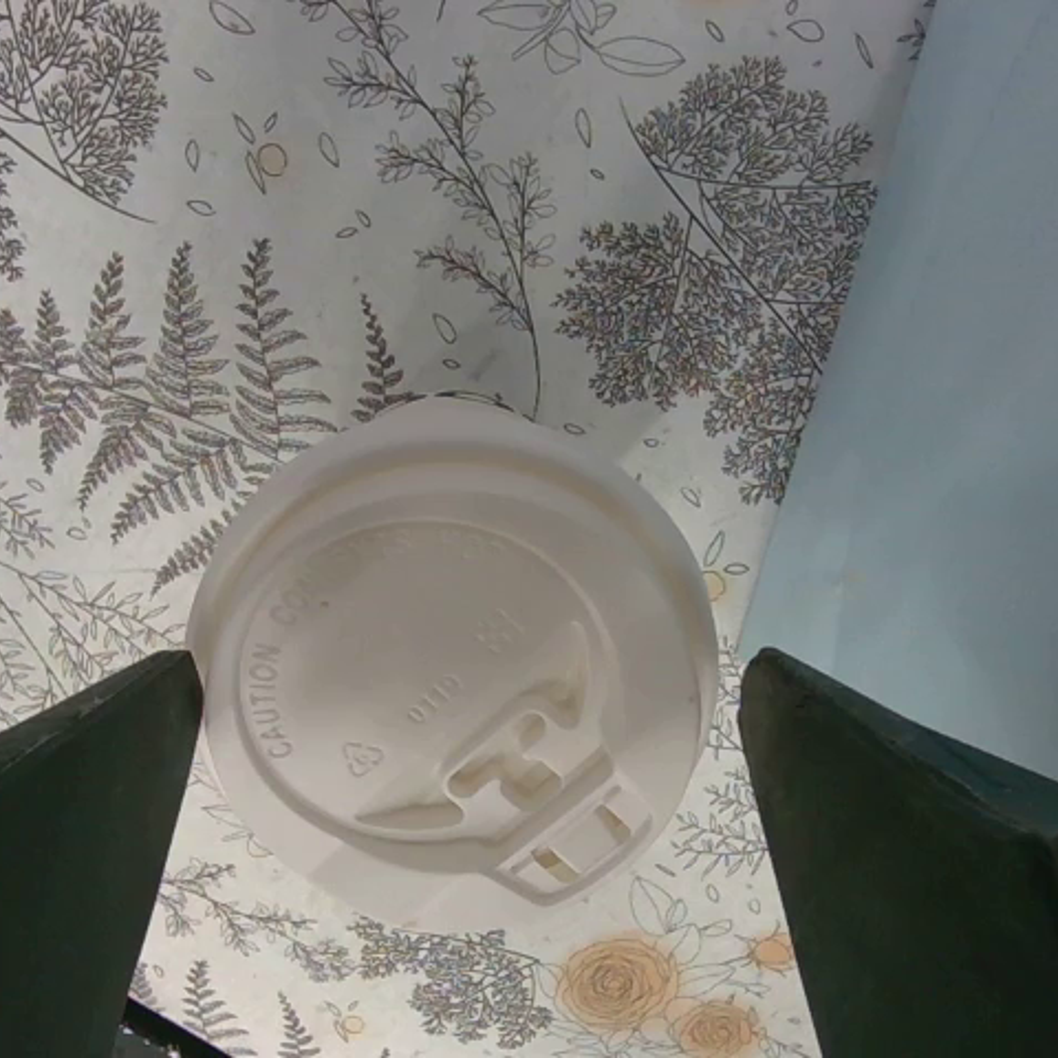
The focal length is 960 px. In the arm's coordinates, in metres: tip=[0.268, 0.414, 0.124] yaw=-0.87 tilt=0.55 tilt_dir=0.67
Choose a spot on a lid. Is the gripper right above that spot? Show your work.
Lid: pixel (457, 651)
Where the gripper would land: (464, 656)
Offset right in the image ≈ -0.001 m
Offset up in the image ≈ 0.003 m
Image right, in the arm's axes = (cos(yaw), sin(yaw)) = (cos(-0.87), sin(-0.87)) = (0.645, -0.764)
Image up, in the arm's axes = (-sin(yaw), cos(yaw)) = (0.764, 0.645)
Move = offset right * image right + offset up * image up = -0.001 * (0.645, -0.764) + 0.003 * (0.764, 0.645) = (0.002, 0.003) m
Target = tip + move = (0.268, 0.414) + (0.002, 0.003) = (0.270, 0.417) m
Length of the move = sqrt(0.002^2 + 0.003^2) = 0.004 m
Lined up (within 0.02 m)? 0.004 < 0.02, so yes
